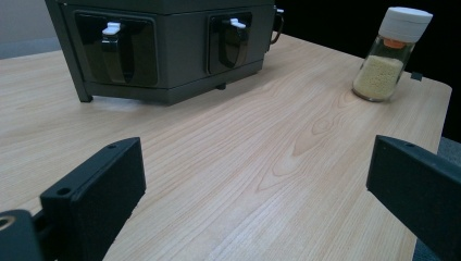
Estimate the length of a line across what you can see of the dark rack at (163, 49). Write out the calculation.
True span ~ 36.0 cm
Edges: (63, 52), (265, 52)
Span in pixels = 265 - 63 = 202 px
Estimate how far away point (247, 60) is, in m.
0.474
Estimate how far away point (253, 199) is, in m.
0.249
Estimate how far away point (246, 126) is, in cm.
36.2
